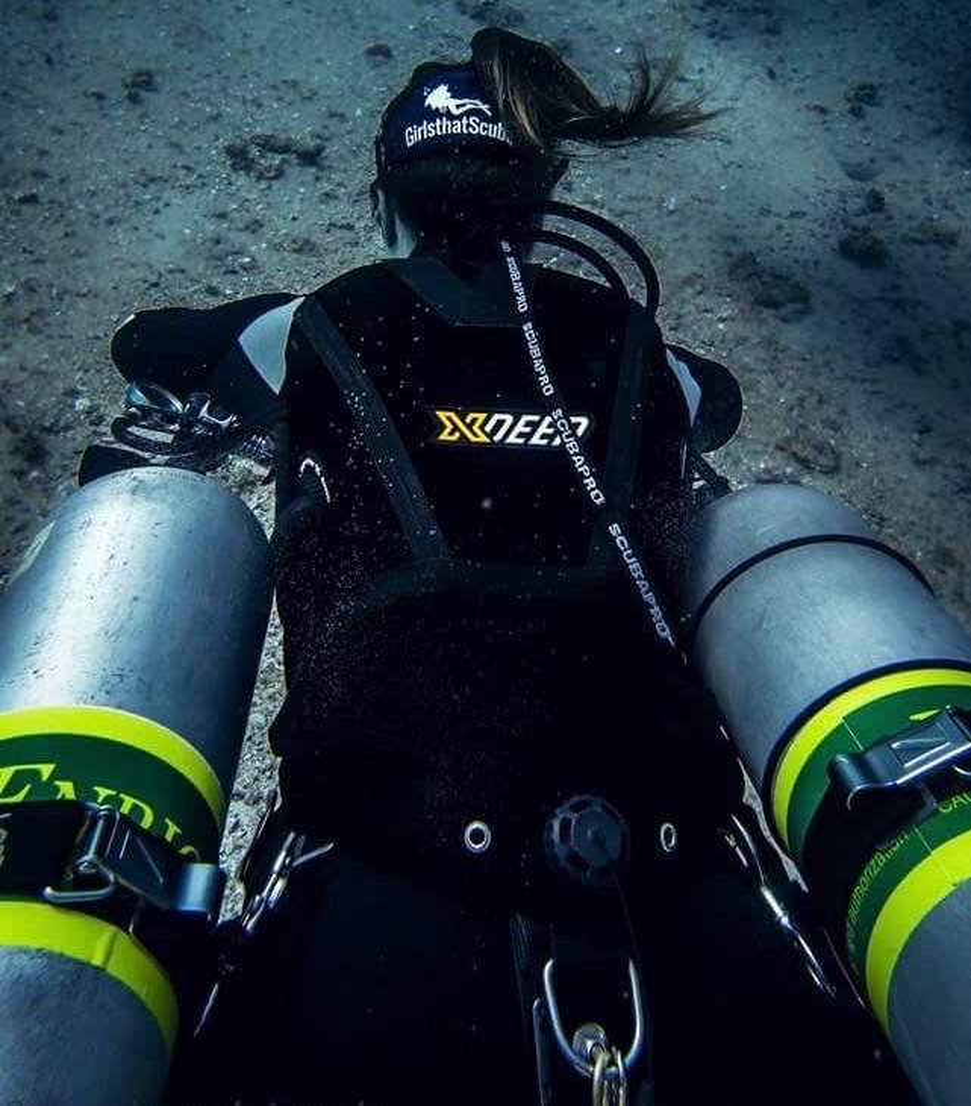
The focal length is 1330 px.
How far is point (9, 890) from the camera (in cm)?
109.0
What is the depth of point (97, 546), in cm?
139.9
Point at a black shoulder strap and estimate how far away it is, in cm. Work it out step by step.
Position in the image: (374, 434)
Opposite edges: (308, 297), (441, 558)
Size in pixels = √((441 - 308)² + (558 - 297)²) = 293 px
Physical size ≈ 28.4 cm
Distance = focal length × physical size / size in pixels = 1330 × 28.4 / 293 = 128.9 cm
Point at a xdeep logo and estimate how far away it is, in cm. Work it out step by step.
Position in the image: (503, 428)
Opposite edges: (435, 428), (590, 429)
Size in pixels = √((590 - 435)² + (429 - 428)²) = 155 px
Physical size ≈ 15.3 cm
Distance = focal length × physical size / size in pixels = 1330 × 15.3 / 155 = 131.3 cm
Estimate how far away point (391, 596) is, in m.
1.244
